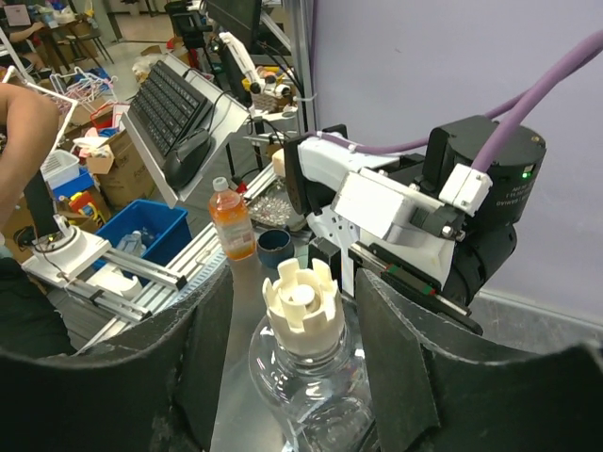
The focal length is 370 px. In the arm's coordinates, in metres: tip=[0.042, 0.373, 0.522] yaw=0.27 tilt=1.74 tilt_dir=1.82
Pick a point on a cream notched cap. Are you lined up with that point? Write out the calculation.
Cream notched cap: at (301, 302)
Where the gripper would land, going straight down: (295, 282)
Gap right in the image ≈ 0.003 m
Gap up in the image ≈ -0.011 m
Image right, in the arm's axes = (cos(yaw), sin(yaw)) = (cos(0.27), sin(0.27)) = (0.964, 0.267)
Image up, in the arm's axes = (-sin(yaw), cos(yaw)) = (-0.267, 0.964)
Move = gap right * image right + gap up * image up = 0.003 * (0.964, 0.267) + (-0.011) * (-0.267, 0.964) = (0.006, -0.010) m
Target = tip + move = (0.042, 0.373) + (0.006, -0.010) = (0.048, 0.363) m
Length of the move = sqrt(0.006^2 + (-0.010)^2) = 0.012 m
Lined up (within 0.02 m)? 0.012 < 0.02, so yes
